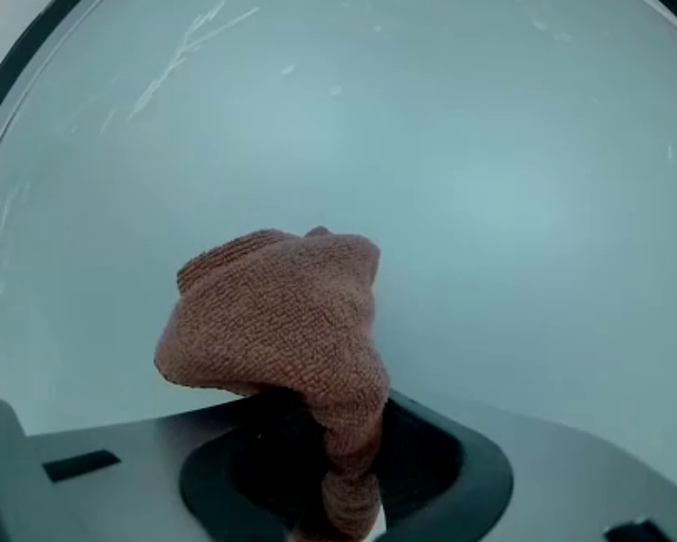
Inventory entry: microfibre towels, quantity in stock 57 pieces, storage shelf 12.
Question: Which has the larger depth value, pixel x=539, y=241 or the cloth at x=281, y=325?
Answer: Pixel x=539, y=241

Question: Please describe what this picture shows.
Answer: The picture shows a bunched, textured brown cloth above a dark opening at the bottom of the view, against a smooth, pale blue-green surface.

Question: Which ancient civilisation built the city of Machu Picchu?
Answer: Machu Picchu was built by the Inca civilisation.

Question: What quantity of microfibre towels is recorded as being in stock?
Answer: 57 pieces

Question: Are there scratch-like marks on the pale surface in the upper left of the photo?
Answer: Yes, there are pale scratch-like marks there.

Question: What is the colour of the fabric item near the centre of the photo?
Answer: The fabric item is reddish brown.

